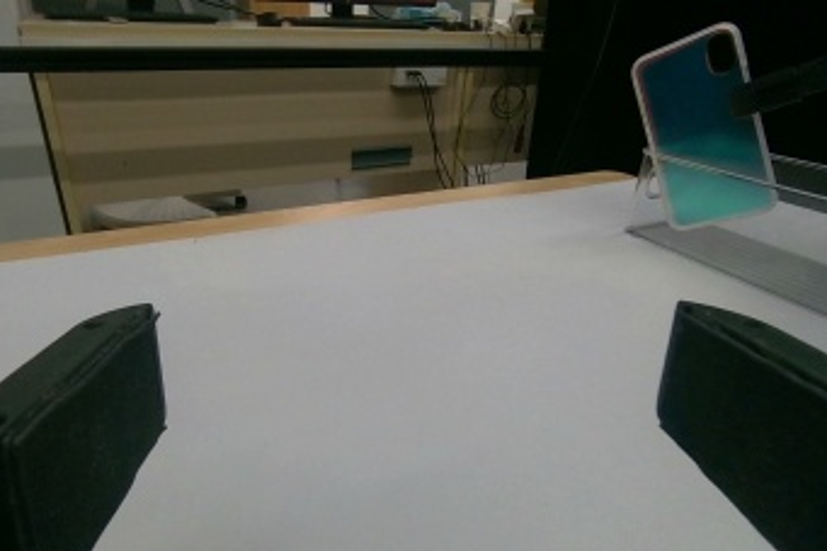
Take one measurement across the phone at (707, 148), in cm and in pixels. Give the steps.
Actual size ≈ 14.0 cm
Edges: (681, 40), (724, 217)
Apparent size = √((724 − 681)² + (217 − 40)²) = 182 px
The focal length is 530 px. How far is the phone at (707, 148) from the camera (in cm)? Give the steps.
Depth = focal length × actual size ÷ apparent size = 530 × 14.0 ÷ 182 = 40.8 cm
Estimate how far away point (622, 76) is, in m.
1.27
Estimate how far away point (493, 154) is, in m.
1.78
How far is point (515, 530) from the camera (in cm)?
19.2
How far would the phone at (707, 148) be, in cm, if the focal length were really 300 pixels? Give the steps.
Depth = focal length × actual size ÷ apparent size = 300 × 14.0 ÷ 182 = 23.1 cm
